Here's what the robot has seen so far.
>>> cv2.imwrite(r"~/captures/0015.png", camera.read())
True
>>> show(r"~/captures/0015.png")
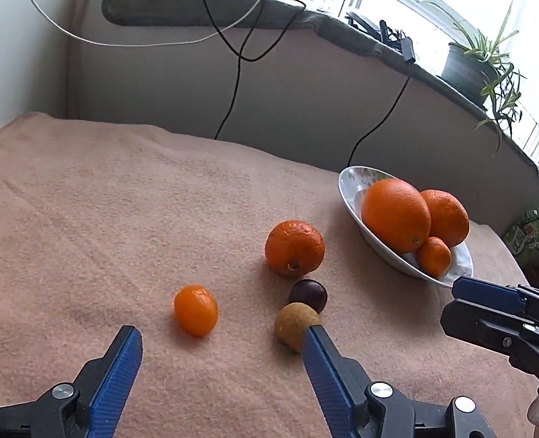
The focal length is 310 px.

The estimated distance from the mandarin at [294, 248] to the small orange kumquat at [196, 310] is 75 mm.
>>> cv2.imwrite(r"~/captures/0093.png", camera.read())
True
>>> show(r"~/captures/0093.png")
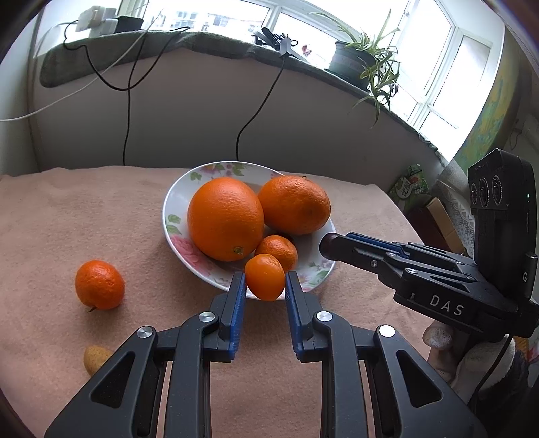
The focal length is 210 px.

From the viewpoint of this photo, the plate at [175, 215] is 173 mm away.
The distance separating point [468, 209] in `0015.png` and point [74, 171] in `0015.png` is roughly 825 mm.
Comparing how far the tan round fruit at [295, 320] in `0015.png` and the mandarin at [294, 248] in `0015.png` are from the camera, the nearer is the tan round fruit.
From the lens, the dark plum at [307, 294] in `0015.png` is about 186 mm away.
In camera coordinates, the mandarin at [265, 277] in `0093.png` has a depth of 115 mm.
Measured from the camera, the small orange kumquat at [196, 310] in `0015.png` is 150 mm away.
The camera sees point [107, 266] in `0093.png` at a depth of 115 mm.
